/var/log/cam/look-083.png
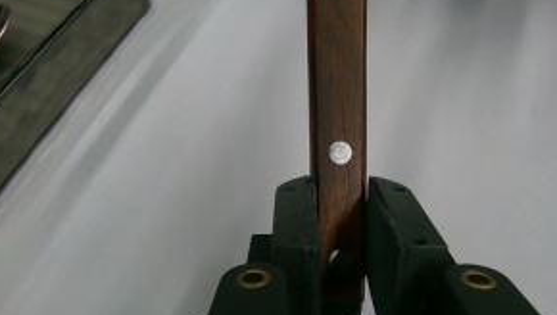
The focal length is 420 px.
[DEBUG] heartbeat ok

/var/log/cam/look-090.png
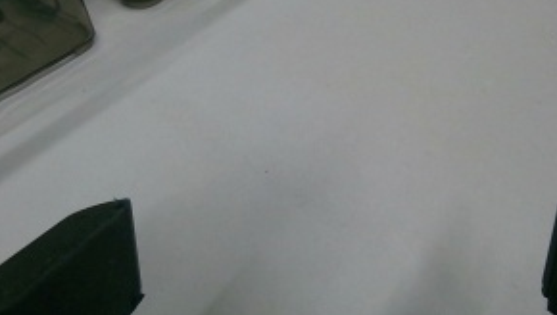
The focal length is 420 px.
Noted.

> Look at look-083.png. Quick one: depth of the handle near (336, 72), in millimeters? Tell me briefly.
91 mm, roughly.
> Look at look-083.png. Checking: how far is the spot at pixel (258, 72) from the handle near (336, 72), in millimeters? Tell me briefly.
About 119 mm.
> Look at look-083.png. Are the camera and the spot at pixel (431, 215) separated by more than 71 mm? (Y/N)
Y
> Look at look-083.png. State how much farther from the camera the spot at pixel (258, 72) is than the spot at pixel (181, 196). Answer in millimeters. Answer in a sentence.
The gap is 35 mm.
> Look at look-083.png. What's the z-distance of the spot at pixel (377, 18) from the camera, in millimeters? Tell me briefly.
Depth: 227 mm.
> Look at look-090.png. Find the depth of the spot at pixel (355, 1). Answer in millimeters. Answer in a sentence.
The camera is 214 mm from the spot at pixel (355, 1).
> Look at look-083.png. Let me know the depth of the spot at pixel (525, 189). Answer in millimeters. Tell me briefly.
About 172 mm.
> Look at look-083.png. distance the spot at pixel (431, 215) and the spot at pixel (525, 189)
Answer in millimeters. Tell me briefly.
~46 mm
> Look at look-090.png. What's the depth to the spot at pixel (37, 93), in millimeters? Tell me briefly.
Maybe 165 mm.
